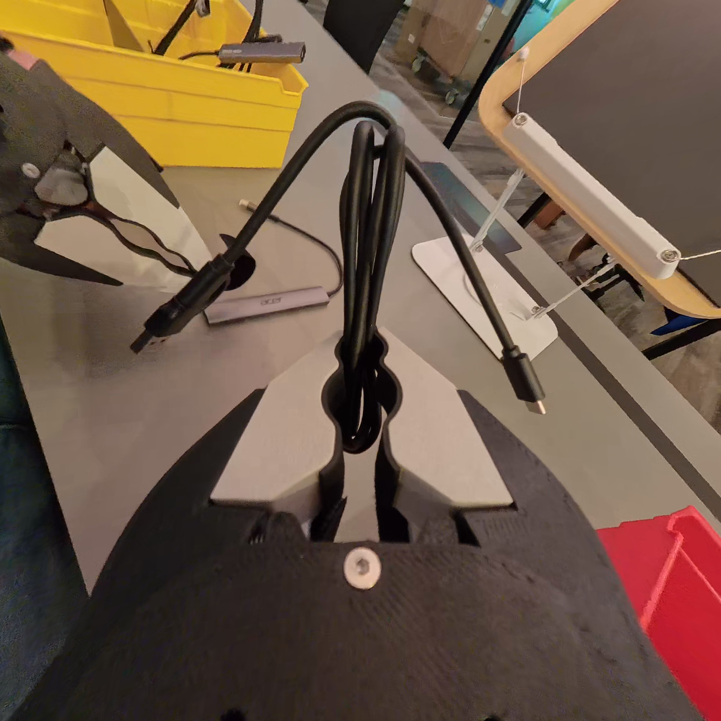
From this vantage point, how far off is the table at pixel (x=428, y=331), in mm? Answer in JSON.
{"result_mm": 367}

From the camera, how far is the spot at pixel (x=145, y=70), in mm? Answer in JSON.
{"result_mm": 260}

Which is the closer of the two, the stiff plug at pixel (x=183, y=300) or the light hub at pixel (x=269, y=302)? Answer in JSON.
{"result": "stiff plug"}

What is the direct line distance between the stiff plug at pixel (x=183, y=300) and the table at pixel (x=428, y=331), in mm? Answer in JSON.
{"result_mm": 277}

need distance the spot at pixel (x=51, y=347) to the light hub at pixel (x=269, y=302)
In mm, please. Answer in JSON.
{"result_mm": 159}

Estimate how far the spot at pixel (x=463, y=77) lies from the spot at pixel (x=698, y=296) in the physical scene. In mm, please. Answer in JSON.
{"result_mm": 3914}

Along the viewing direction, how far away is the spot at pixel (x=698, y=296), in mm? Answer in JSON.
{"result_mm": 269}

